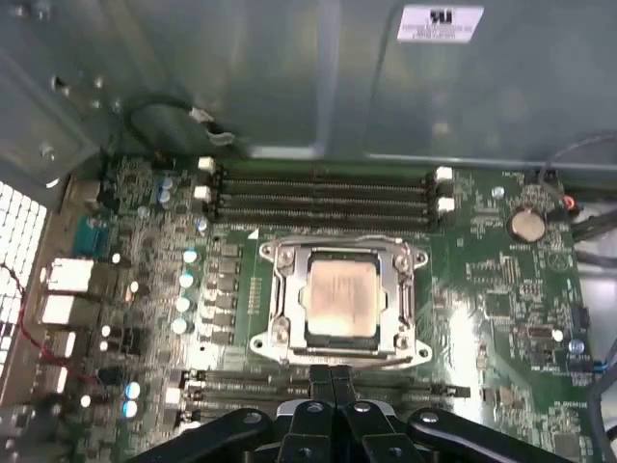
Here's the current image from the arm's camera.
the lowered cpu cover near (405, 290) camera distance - 9 inches
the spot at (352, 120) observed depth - 8 inches
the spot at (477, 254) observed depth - 9 inches
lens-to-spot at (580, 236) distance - 10 inches
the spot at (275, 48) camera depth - 7 inches
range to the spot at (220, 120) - 9 inches
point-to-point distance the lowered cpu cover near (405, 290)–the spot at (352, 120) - 4 inches
